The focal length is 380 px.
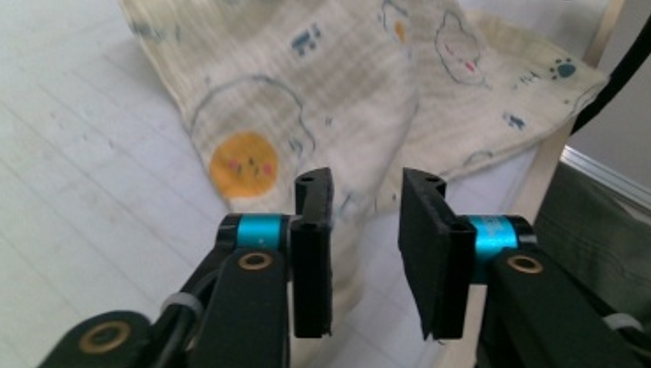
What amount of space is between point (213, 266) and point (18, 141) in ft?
0.569

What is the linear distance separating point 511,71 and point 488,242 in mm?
241

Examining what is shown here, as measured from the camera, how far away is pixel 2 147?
0.184m

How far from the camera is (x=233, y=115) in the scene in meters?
0.195

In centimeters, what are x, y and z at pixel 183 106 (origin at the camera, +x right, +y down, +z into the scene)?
(-7.7, -4.2, 20.7)

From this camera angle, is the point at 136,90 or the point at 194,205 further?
the point at 136,90

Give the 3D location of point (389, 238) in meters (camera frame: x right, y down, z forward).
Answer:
(0.030, 0.026, 0.179)

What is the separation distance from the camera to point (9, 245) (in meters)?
0.155

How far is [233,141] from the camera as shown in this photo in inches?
7.57

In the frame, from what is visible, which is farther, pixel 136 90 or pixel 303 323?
pixel 136 90

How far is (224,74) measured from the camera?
203 mm

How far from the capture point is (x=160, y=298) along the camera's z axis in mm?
150

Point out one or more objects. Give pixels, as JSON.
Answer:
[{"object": "cloth", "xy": [352, 69]}]

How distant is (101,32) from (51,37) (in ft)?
0.091

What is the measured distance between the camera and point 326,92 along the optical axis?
192mm

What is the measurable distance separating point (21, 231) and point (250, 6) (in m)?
0.150

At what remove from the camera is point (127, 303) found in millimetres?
147

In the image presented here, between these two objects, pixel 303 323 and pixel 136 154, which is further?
pixel 136 154
